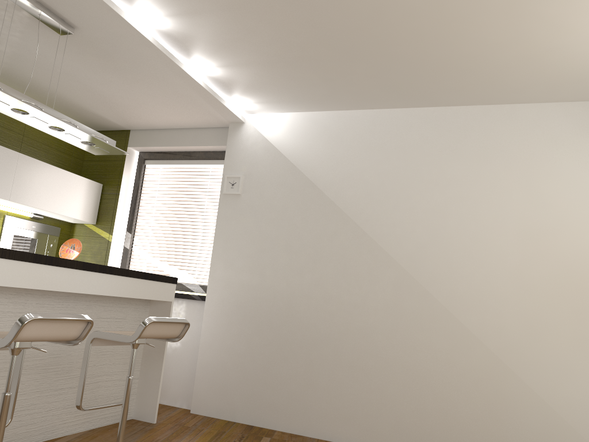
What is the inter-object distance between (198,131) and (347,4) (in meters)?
2.55

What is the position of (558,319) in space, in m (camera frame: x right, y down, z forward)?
(1.87, 0.70, 3.62)

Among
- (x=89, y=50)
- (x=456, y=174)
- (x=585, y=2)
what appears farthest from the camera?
(x=456, y=174)

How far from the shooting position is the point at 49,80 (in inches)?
171

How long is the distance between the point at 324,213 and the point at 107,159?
258 centimetres

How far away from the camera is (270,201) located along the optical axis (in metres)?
4.59

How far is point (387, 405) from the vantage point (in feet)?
12.8

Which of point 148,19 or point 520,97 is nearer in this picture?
point 148,19

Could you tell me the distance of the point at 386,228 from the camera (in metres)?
4.17

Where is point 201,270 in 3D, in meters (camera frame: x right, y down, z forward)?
(-0.92, 0.49, 5.04)

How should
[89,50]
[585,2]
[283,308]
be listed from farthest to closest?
[283,308]
[89,50]
[585,2]

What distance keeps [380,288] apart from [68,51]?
2.97m

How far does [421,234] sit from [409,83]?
3.86 feet

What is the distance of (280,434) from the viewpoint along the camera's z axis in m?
4.03

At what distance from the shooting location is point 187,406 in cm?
459

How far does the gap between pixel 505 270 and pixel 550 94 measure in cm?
135

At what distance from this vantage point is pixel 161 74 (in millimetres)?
3978

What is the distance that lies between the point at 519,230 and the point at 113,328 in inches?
122

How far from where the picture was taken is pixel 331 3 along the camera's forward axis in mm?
2976

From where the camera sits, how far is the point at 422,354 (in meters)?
3.89

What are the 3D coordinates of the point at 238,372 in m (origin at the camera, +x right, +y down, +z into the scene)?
(-0.48, 1.29, 4.37)

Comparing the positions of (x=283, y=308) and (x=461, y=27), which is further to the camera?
(x=283, y=308)
